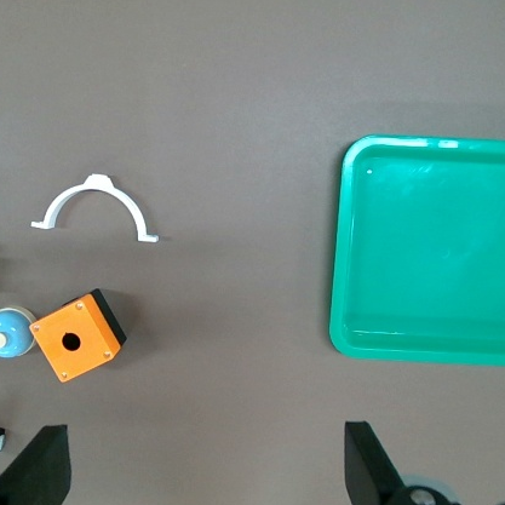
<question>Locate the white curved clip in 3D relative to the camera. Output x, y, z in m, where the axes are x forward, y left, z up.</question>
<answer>(0.553, 0.160, 0.092)</answer>
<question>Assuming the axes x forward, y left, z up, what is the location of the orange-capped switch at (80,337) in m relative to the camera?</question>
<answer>(0.532, 0.179, -0.087)</answer>
